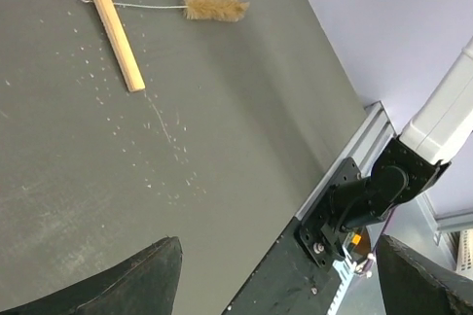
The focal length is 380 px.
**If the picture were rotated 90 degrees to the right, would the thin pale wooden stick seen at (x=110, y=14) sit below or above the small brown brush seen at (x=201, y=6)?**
Above.

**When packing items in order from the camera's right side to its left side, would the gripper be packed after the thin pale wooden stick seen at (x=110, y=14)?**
No.

